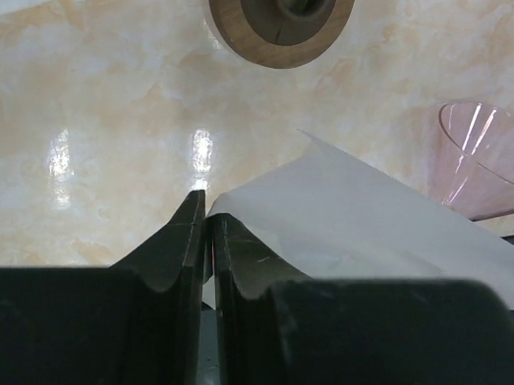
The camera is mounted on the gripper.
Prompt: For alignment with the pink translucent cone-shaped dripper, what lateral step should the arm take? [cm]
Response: 27.0 right

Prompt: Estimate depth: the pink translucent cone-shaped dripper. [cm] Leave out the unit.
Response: 38.5

